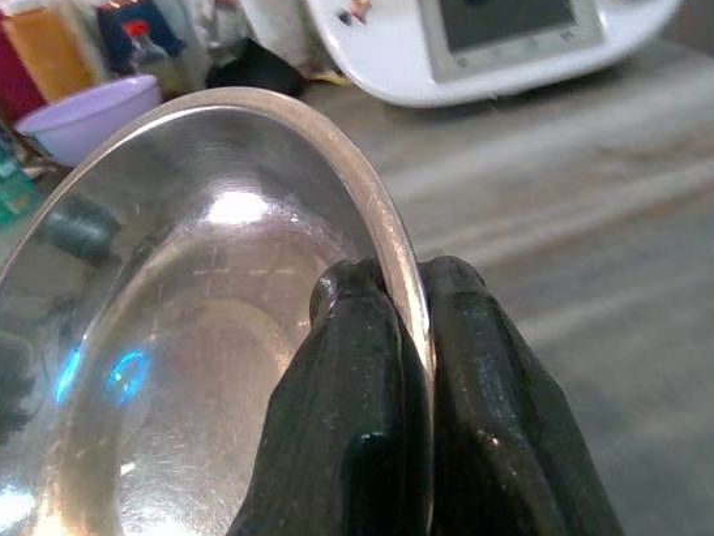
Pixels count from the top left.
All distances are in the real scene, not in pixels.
Going straight from the spot at <196, 14> to the spot at <255, 471> covers 62cm.
The depth of the spot at <183, 513> is 13cm.
The real-world distance between the spot at <285, 270> and the spot at <687, 534> is approximately 12cm.
From the spot at <153, 334> to the spot at <183, 513> it is 6cm.
Measured from the camera, the spot at <153, 334> is 17cm away.
Of the spot at <196, 14> and the spot at <285, 270>, the more distant from the viewpoint is the spot at <196, 14>.
The spot at <255, 471> sits 6cm from the camera.
